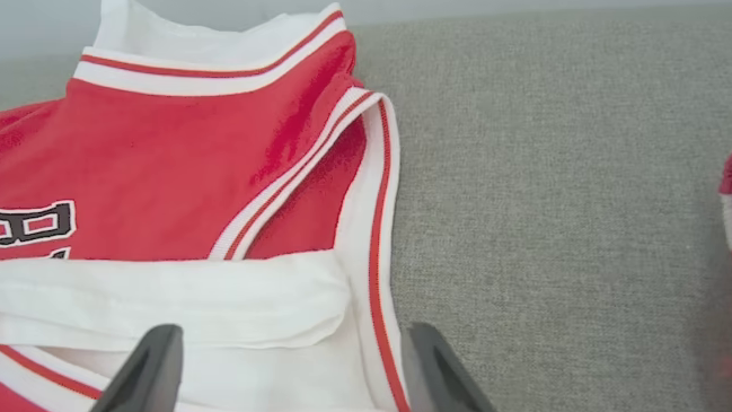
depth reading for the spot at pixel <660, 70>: 25 centimeters
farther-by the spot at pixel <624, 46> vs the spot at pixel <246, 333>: 10 centimeters
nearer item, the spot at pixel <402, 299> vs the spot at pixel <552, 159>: the spot at pixel <402, 299>
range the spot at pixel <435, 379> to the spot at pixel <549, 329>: 10 centimeters
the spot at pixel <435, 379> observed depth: 9 centimeters
